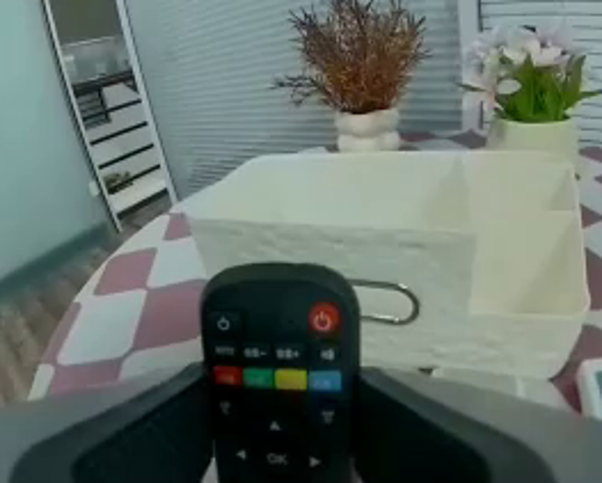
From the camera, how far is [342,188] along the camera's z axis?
279mm

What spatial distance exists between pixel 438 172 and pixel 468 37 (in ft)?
1.50

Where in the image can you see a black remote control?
(282,481)

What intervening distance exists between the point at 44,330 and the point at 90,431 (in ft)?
5.61

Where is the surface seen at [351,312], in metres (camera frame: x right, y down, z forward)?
(0.014, 0.020, 0.096)

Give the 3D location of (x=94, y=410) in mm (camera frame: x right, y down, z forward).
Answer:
(-43, 37, 65)

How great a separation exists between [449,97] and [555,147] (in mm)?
295

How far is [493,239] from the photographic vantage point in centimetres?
20.7

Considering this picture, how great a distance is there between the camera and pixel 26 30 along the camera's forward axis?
4.235 feet

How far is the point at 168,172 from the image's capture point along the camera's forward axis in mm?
1299

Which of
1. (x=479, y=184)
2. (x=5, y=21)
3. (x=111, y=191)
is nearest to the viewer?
(x=479, y=184)

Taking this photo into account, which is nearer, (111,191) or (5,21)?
(5,21)

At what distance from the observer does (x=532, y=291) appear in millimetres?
213

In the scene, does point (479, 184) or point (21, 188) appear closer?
point (479, 184)

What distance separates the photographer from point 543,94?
0.35 meters

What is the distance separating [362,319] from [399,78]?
406 mm

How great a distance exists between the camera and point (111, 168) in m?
2.27

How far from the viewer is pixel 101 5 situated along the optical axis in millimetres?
2242
